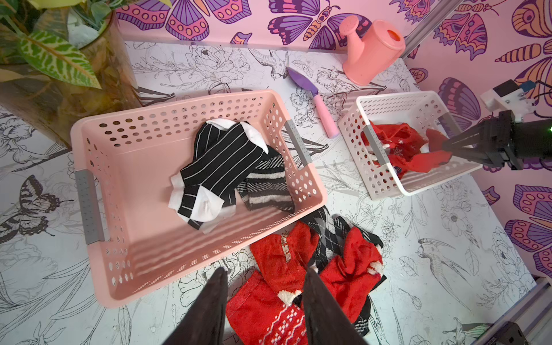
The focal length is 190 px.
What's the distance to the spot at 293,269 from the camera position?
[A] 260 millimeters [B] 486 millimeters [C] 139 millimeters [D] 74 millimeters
A
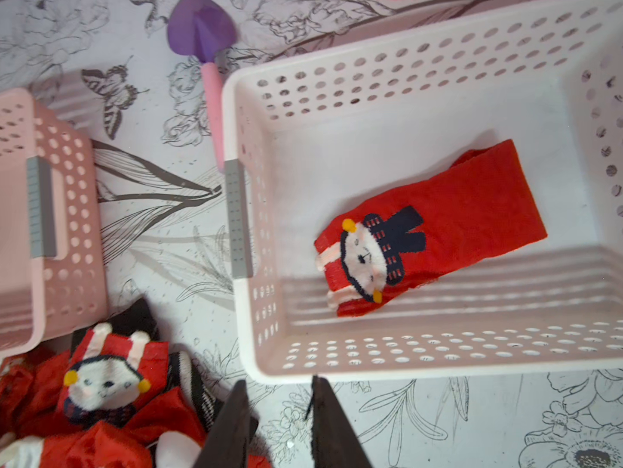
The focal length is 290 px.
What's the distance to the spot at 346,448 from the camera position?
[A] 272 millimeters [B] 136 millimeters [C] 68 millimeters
C
